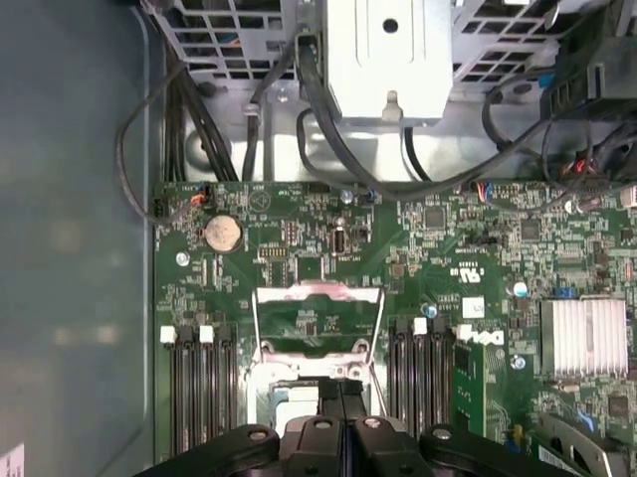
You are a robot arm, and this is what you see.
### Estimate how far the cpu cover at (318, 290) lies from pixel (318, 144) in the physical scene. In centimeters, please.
~9.1 centimeters

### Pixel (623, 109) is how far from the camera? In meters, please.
~0.174 meters

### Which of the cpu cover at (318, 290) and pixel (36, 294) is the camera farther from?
The cpu cover at (318, 290)

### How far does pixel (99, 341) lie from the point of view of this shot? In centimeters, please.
~16.6 centimeters

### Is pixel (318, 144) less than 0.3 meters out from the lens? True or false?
True

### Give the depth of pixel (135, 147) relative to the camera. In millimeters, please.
~205 millimeters

